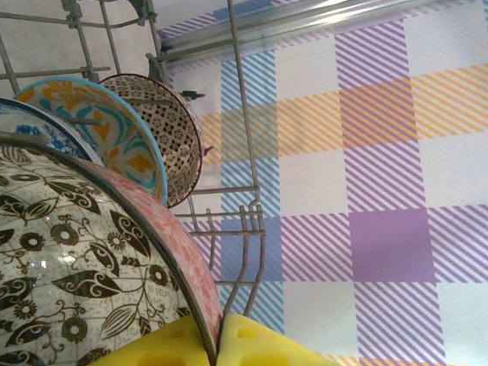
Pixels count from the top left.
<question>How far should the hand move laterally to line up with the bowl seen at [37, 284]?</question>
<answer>Left by 0.072 m</answer>
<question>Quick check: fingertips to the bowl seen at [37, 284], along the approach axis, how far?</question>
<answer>Approximately 0.044 m</answer>
